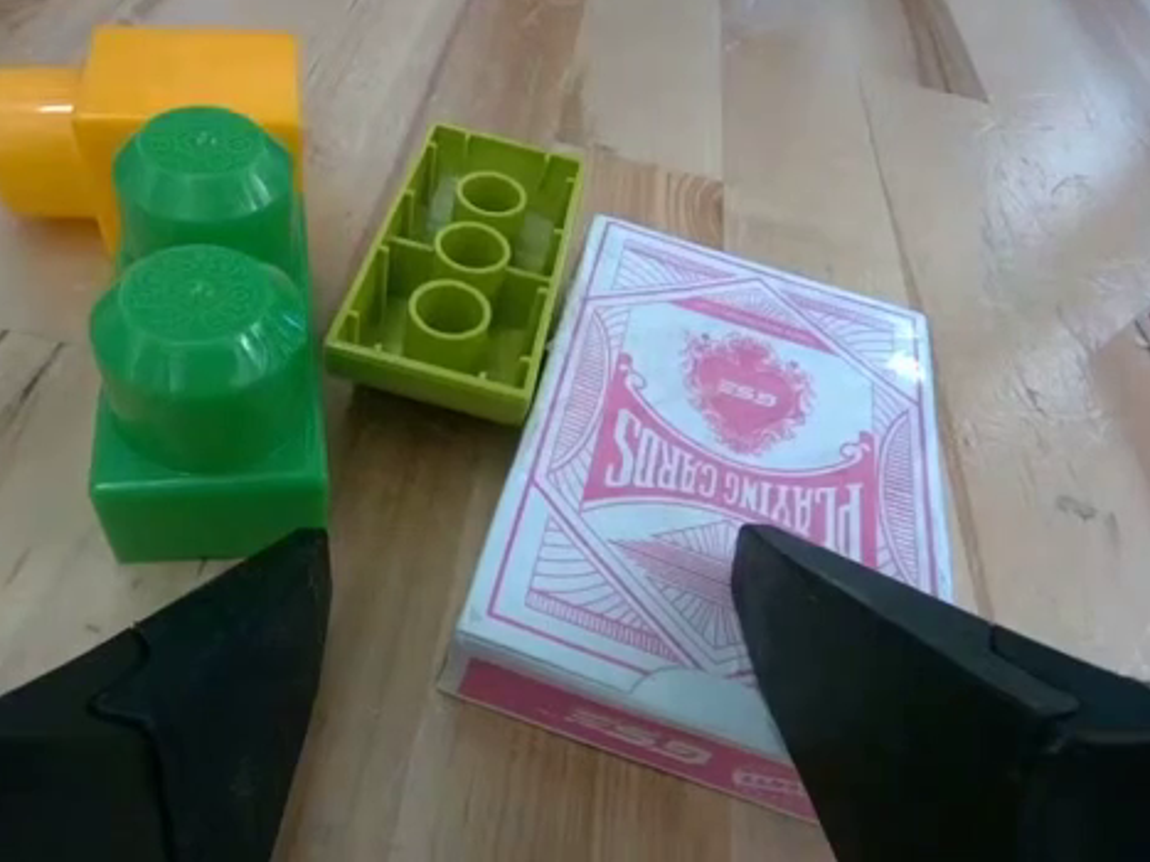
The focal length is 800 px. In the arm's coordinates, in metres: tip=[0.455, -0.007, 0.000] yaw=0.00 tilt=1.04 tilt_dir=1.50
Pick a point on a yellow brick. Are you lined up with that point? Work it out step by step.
Yellow brick: pixel (200, 70)
Going straight down, the gripper lands at: (544, 564)
Offset right in the picture ~ -0.058 m
Offset up in the picture ~ 0.075 m
Picture right, in the arm's axes = (cos(yaw), sin(yaw)) = (cos(0.00), sin(0.00)) = (1.000, 0.000)
Picture up, in the arm's axes = (-sin(yaw), cos(yaw)) = (0.000, 1.000)
Move = offset right * picture right + offset up * picture up = -0.058 * (1.000, 0.000) + 0.075 * (0.000, 1.000) = (-0.058, 0.075) m
New position = tip + move = (0.455, -0.007) + (-0.058, 0.075) = (0.397, 0.068) m
Distance to move = sqrt((-0.058)**2 + 0.075**2) = 0.095 m
Lined up (within 0.02 m)? 0.095 >= 0.02, so no
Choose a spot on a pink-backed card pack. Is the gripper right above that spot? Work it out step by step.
Pink-backed card pack: pixel (725, 508)
Going straight down, the gripper lands at: (544, 564)
Offset right in the picture ~ 0.025 m
Offset up in the picture ~ 0.007 m
Picture right, in the arm's axes = (cos(yaw), sin(yaw)) = (cos(0.00), sin(0.00)) = (1.000, 0.000)
Picture up, in the arm's axes = (-sin(yaw), cos(yaw)) = (0.000, 1.000)
Move = offset right * picture right + offset up * picture up = 0.025 * (1.000, 0.000) + 0.007 * (0.000, 1.000) = (0.025, 0.007) m
New position = tip + move = (0.455, -0.007) + (0.025, 0.007) = (0.480, 0.000) m
Distance to move = sqrt(0.025**2 + 0.007**2) = 0.026 m
Lined up (within 0.02 m)? 0.026 >= 0.02, so no
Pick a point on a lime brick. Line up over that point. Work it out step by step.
Lime brick: pixel (459, 267)
Going straight down, the gripper lands at: (544, 564)
Offset right in the picture ~ -0.013 m
Offset up in the picture ~ 0.045 m
Picture right, in the arm's axes = (cos(yaw), sin(yaw)) = (cos(0.00), sin(0.00)) = (1.000, 0.000)
Picture up, in the arm's axes = (-sin(yaw), cos(yaw)) = (0.000, 1.000)
Move = offset right * picture right + offset up * picture up = -0.013 * (1.000, 0.000) + 0.045 * (0.000, 1.000) = (-0.013, 0.045) m
New position = tip + move = (0.455, -0.007) + (-0.013, 0.045) = (0.442, 0.038) m
Distance to move = sqrt((-0.013)**2 + 0.045**2) = 0.047 m
Lined up before the move (within 0.02 m)? 0.047 >= 0.02, so no
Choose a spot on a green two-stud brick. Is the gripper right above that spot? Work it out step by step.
Green two-stud brick: pixel (203, 346)
Going straight down, the gripper lands at: (544, 564)
Offset right in the picture ~ -0.045 m
Offset up in the picture ~ 0.012 m
Picture right, in the arm's axes = (cos(yaw), sin(yaw)) = (cos(0.00), sin(0.00)) = (1.000, 0.000)
Picture up, in the arm's axes = (-sin(yaw), cos(yaw)) = (0.000, 1.000)
Move = offset right * picture right + offset up * picture up = -0.045 * (1.000, 0.000) + 0.012 * (0.000, 1.000) = (-0.045, 0.012) m
New position = tip + move = (0.455, -0.007) + (-0.045, 0.012) = (0.410, 0.005) m
Distance to move = sqrt((-0.045)**2 + 0.012**2) = 0.047 m
Lined up (within 0.02 m)? 0.047 >= 0.02, so no
